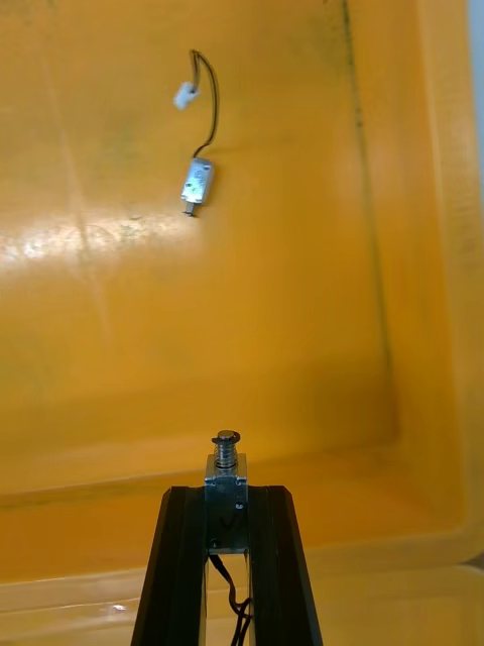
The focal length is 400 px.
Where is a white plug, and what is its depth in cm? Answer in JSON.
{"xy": [187, 93], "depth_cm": 19.9}
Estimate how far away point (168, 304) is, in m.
0.218
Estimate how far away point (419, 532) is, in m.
0.162
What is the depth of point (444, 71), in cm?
13.2
